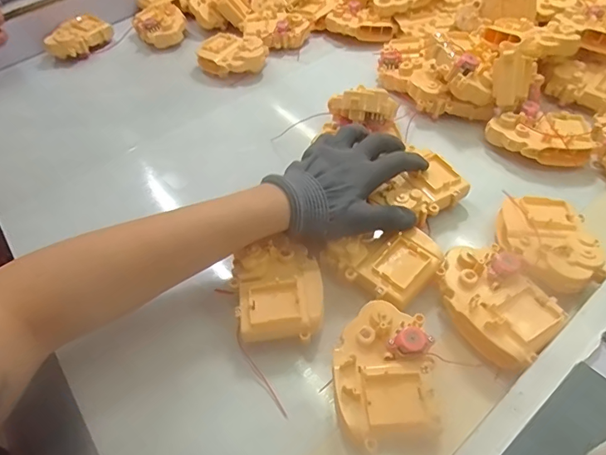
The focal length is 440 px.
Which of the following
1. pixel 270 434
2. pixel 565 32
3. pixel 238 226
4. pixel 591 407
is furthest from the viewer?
pixel 565 32

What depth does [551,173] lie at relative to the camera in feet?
1.496

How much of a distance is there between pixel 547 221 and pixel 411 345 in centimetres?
16.9

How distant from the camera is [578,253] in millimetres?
341

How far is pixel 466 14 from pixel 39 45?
0.631 metres

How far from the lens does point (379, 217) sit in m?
0.370

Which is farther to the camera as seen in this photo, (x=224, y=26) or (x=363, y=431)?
(x=224, y=26)

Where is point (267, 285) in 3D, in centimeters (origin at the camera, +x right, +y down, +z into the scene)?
(-2.9, 4.7, 35.7)

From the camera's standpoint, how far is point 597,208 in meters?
0.412

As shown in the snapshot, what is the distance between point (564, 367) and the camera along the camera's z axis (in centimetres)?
25.3

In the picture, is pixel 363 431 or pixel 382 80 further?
pixel 382 80

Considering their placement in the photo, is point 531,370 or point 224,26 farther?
point 224,26

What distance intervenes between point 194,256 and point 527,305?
25.9cm

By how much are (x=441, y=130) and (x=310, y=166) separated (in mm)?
210

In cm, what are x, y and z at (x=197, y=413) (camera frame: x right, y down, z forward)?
(-7.9, 13.9, 33.0)

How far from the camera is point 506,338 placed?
0.312 meters

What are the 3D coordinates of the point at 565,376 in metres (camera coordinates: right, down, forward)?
(0.149, 0.084, 0.249)

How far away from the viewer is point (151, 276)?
0.338m

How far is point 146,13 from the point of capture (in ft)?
2.251

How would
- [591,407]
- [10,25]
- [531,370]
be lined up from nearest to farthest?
[591,407] < [531,370] < [10,25]

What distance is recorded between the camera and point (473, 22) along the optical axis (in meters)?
0.581

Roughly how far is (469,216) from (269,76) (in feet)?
1.135

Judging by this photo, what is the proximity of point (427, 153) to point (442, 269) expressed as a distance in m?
0.135
